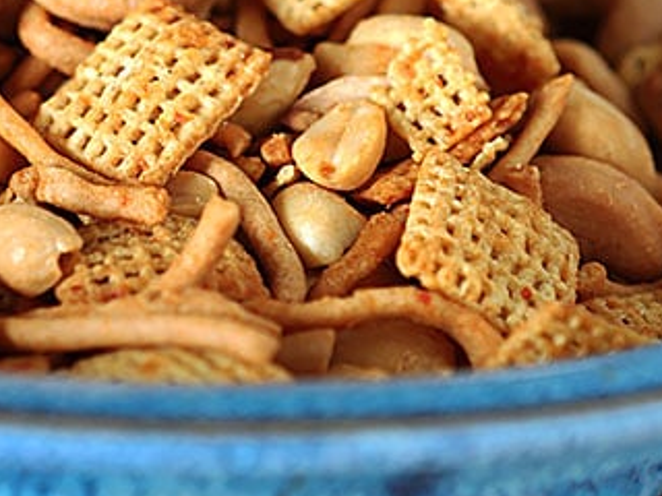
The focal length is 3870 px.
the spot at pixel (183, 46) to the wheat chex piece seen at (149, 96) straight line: 0.3 inches
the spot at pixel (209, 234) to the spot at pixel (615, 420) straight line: 1.9 inches
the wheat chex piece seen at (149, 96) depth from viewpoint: 14.0 inches
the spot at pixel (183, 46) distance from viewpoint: 14.2 inches
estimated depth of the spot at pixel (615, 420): 12.1 inches
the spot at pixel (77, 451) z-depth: 12.0 inches
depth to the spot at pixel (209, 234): 13.6 inches
